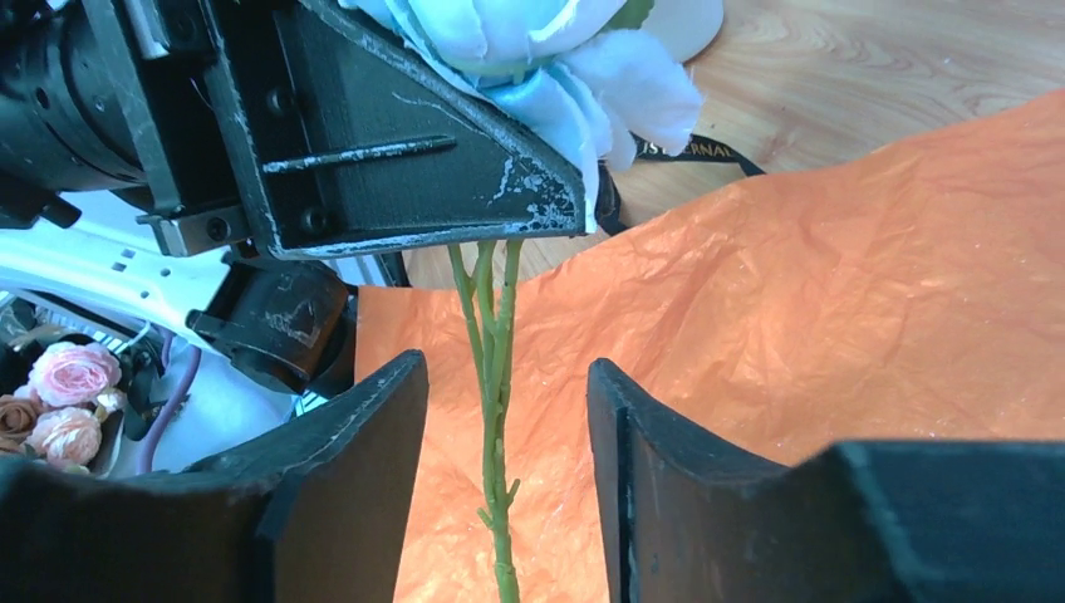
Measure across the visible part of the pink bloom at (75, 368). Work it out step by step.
True size ≈ 6.7 cm
Opposite edges: (75, 344), (75, 403)
Apparent size = 403 - 344 = 59 px
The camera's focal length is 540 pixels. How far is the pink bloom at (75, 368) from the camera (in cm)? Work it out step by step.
Distance from the camera = focal length * true size / apparent size = 540 * 6.7 / 59 = 61.3 cm
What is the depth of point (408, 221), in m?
0.138
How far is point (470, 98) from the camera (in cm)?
11.8
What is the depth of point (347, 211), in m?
0.145
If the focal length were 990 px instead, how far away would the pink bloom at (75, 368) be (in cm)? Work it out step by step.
Distance from the camera = focal length * true size / apparent size = 990 * 6.7 / 59 = 112.4 cm
